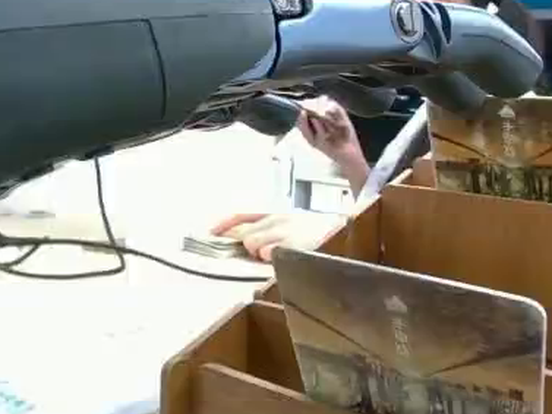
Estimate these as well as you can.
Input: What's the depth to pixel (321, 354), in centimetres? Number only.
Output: 13.4
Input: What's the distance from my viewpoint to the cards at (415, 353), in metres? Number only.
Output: 0.117
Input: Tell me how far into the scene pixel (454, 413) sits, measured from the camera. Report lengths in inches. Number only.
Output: 4.6
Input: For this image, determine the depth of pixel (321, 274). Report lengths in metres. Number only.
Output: 0.121
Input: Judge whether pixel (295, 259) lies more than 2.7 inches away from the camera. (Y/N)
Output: Y.
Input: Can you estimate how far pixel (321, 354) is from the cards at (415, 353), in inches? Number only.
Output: 0.9
